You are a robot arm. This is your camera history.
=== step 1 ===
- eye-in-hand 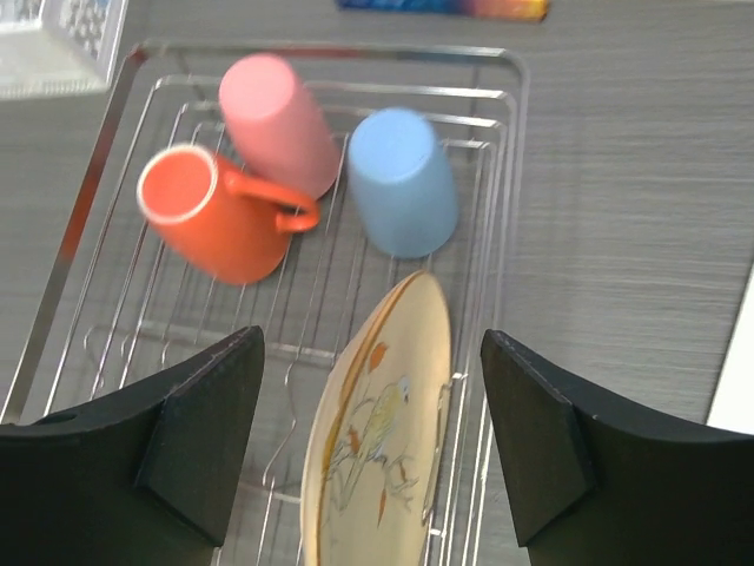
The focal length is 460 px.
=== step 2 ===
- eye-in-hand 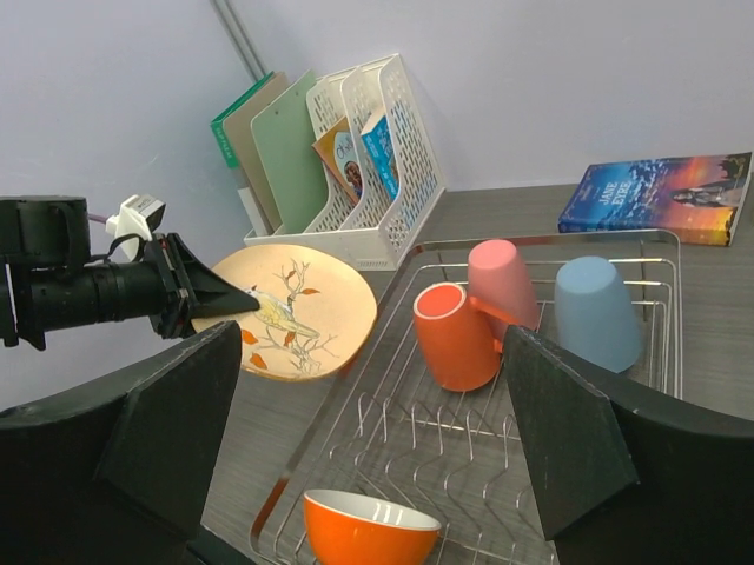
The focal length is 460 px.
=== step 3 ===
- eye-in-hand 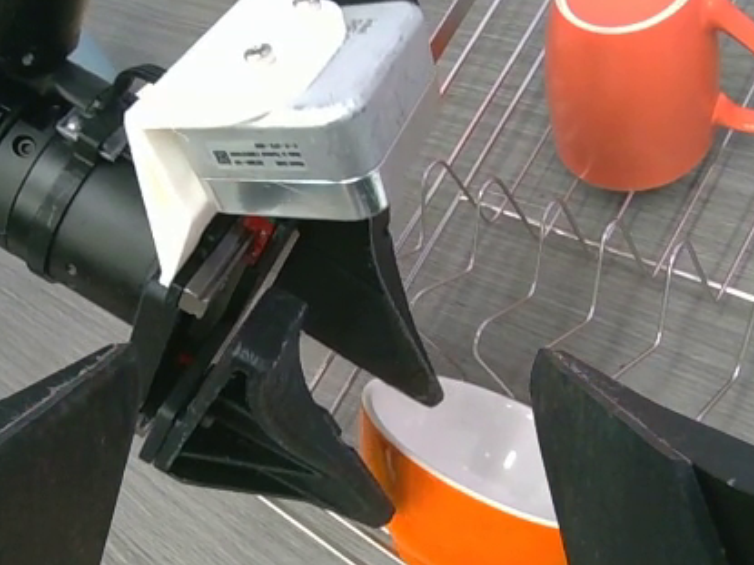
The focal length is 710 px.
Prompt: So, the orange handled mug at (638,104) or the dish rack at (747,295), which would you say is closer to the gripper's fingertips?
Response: the orange handled mug

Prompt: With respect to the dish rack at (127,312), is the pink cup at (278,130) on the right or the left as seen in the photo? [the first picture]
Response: right

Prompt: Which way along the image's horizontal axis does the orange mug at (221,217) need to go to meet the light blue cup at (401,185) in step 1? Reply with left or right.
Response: right

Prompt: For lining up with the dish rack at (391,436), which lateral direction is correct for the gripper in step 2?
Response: right

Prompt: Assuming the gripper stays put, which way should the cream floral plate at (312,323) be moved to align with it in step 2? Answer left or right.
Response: right

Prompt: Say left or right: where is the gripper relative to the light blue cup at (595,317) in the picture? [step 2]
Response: left

